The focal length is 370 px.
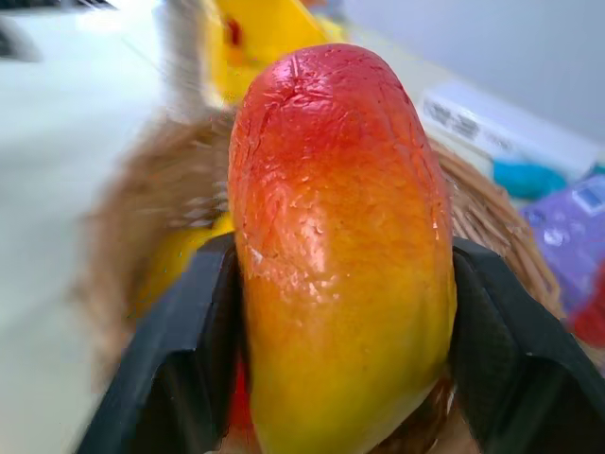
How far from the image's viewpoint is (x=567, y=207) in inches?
10.88

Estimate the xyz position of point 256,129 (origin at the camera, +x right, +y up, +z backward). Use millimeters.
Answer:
(-8, 20, -77)

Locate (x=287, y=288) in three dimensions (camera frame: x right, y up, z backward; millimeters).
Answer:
(-2, -11, -64)

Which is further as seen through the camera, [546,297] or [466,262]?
[546,297]

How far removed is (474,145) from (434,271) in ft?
1.379

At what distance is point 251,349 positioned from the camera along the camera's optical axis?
0.232ft

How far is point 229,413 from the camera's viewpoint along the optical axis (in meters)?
0.070

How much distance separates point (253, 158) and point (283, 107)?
12 millimetres

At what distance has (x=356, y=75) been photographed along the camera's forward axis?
0.265 feet

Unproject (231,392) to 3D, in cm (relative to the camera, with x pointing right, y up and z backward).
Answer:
(-1.3, -3.2, -7.1)

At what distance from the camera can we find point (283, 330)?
0.211 feet

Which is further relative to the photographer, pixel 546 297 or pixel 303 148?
pixel 546 297

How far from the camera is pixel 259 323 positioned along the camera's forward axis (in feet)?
0.224

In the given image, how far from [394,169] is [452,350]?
0.039 meters

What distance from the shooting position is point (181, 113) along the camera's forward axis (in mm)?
192

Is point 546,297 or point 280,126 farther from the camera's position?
point 546,297

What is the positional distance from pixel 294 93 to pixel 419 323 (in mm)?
51

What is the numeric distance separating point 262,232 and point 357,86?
0.037 metres

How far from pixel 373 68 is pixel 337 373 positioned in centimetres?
6.5

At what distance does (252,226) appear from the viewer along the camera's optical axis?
0.071m

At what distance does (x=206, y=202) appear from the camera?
223mm
